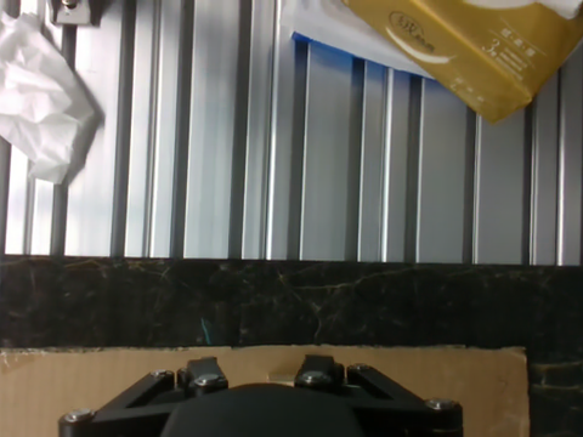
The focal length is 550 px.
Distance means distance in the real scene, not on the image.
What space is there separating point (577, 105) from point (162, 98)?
11.28 inches

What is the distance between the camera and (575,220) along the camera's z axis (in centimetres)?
38.5

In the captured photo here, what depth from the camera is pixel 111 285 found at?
36.6 cm

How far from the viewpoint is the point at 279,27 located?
37.8cm

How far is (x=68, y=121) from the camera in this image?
14.00 inches

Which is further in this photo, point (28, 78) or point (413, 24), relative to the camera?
point (28, 78)

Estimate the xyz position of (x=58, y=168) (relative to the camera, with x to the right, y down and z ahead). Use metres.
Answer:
(-0.155, -0.034, 0.360)

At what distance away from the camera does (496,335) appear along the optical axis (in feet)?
1.240

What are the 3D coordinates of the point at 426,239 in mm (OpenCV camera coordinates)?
(93, 15, 380)

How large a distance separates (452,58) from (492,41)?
2.5 centimetres

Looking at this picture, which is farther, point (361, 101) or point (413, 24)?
point (361, 101)

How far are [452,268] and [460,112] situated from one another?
0.108 m

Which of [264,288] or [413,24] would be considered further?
[264,288]

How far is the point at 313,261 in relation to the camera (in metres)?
0.374

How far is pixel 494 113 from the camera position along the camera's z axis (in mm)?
323

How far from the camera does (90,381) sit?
357mm

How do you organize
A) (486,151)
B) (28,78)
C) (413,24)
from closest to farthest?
1. (413,24)
2. (28,78)
3. (486,151)

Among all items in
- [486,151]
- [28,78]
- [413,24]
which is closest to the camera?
[413,24]

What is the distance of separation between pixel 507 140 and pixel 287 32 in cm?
16.9

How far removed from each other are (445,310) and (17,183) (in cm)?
30.2

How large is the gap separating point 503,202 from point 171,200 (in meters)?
0.227

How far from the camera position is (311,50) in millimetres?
379

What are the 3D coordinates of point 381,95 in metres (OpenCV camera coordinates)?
(0.062, -0.085, 0.381)
